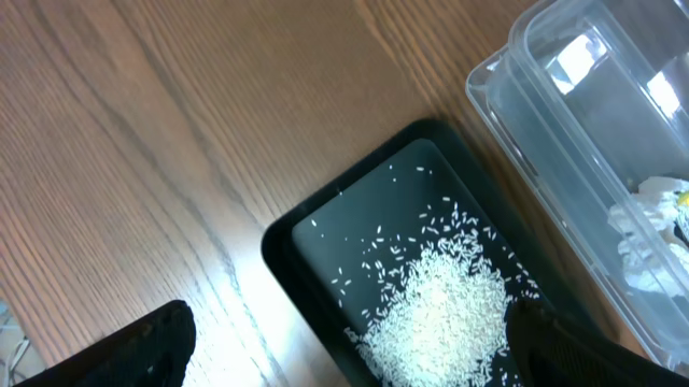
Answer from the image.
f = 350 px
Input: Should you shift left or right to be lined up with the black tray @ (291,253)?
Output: Left.
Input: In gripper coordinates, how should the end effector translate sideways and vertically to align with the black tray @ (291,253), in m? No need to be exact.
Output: 0.05 m left, 0.12 m down.
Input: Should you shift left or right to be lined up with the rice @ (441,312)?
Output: Right.
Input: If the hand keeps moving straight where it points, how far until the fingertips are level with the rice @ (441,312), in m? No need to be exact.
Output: 0.17 m.
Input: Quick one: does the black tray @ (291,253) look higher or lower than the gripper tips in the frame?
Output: Higher.
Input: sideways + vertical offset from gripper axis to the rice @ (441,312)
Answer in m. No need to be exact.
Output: 0.09 m right, 0.16 m down.
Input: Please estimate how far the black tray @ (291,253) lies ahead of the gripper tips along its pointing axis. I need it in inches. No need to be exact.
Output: 8 in.
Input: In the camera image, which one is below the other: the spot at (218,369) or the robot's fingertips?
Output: The spot at (218,369).
